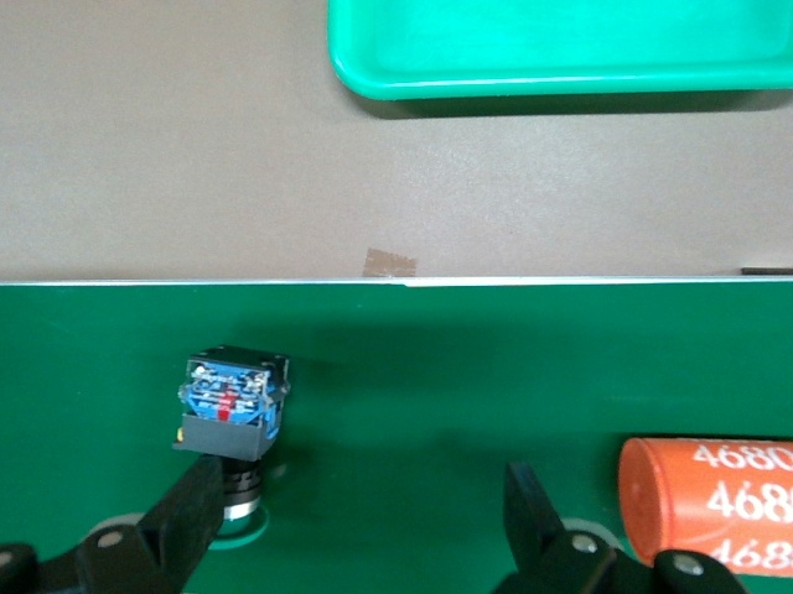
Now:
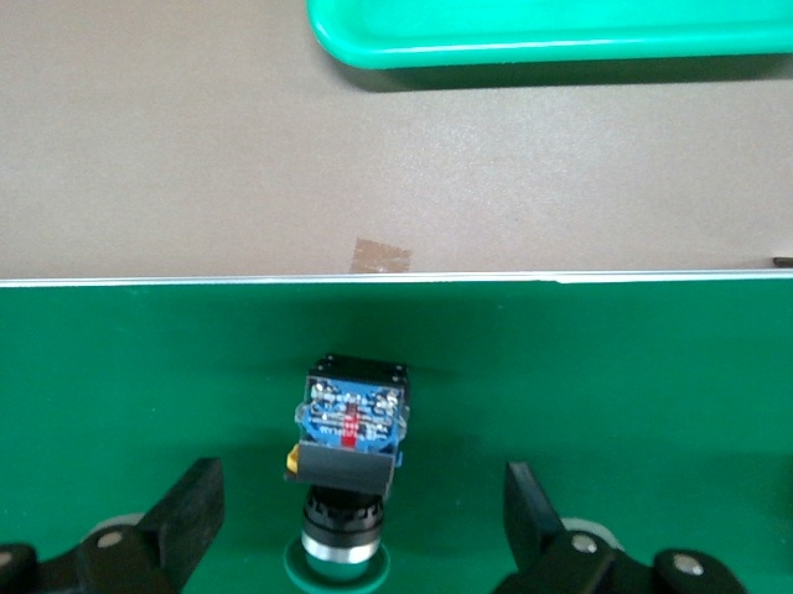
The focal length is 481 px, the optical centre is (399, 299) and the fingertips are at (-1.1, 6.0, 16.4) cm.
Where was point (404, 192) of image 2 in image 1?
[411, 207]
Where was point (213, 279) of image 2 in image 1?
[229, 281]
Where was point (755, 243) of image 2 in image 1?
[725, 255]
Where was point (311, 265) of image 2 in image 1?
[327, 272]
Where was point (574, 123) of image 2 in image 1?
[562, 147]
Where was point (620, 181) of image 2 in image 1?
[603, 199]
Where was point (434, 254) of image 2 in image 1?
[437, 263]
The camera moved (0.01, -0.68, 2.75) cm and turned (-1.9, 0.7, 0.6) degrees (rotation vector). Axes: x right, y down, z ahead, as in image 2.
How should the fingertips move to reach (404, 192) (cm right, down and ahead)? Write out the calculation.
In image 1: (411, 207)
Lens distortion: small
Corrected for the turn = (411, 207) rotated by (1.9, -0.7, -0.6) degrees = (404, 190)
Disparity in y = 190 - 192 = -2 px, too small to triangulate
Depth: about 24.1 cm
Right of the camera = (x - centre x) * depth / focal length = (404 - 399) * 24.1 / 481 = 0.3 cm
Down from the camera = (y - centre y) * depth / focal length = (192 - 299) * 24.1 / 481 = -5.4 cm
Offset = (right, down, depth) - fingertips = (0.3, -5.4, 24.1) - (-1.1, 6.0, 16.4) = (1.4, -11.4, 7.7) cm
Is that point where the fingertips would close? no
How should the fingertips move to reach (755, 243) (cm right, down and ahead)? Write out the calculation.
In image 1: (725, 255)
Lens distortion: small
Corrected for the turn = (725, 255) rotated by (1.9, -0.7, -0.6) degrees = (717, 236)
Disparity in x = 717 - 755 = -38 px
Pixels from centre = 717 - 399 = 318 px
Depth = (focal length * move right - pixels from centre * move ahead) / disparity = (481 * 0.01 - 318 * 2.75) / (-38) = (4.81 - 874.5) / (-38) = -869.69 / (-38) = 22.9 cm
Right of the camera: about 17.1 cm
Down from the camera: about -2.7 cm
Offset = (right, down, depth) - fingertips = (17.1, -2.7, 22.9) - (-1.1, 6.0, 16.4) = (18.2, -8.7, 6.5) cm
Is that point where the fingertips would close? no
